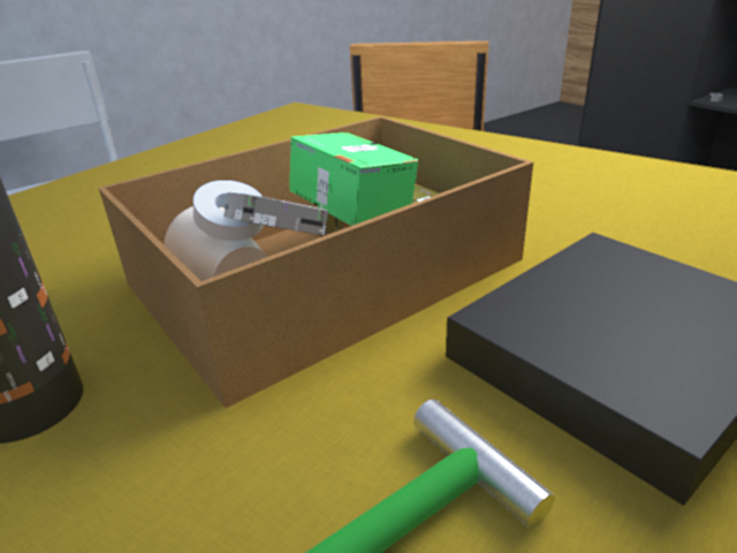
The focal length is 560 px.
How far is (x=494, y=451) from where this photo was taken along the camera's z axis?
0.386m

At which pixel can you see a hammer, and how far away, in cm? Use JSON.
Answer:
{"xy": [443, 487], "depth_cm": 36.6}

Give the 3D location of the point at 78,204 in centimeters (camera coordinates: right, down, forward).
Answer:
(-44.5, -11.1, 86.3)

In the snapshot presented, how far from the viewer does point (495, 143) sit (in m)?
1.031

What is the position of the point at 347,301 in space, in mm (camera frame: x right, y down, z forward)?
(-19, 22, 507)

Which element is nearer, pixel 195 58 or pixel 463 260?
pixel 463 260

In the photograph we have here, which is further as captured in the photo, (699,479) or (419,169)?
(419,169)

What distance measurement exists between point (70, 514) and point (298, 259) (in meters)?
0.241

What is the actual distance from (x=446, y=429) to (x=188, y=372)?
0.802 ft

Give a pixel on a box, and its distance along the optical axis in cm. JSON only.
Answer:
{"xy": [350, 175], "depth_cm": 54.5}

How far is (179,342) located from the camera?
1.735 ft

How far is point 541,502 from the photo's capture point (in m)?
0.353

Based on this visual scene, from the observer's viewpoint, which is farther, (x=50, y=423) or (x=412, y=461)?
(x=50, y=423)

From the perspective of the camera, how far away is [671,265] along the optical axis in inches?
21.61

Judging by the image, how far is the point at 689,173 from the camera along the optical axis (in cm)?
86.9

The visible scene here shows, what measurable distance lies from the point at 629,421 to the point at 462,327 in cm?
14.9

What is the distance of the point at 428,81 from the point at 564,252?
1.301 metres

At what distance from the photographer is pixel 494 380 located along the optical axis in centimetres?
47.3

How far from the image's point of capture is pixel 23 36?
216.1 cm
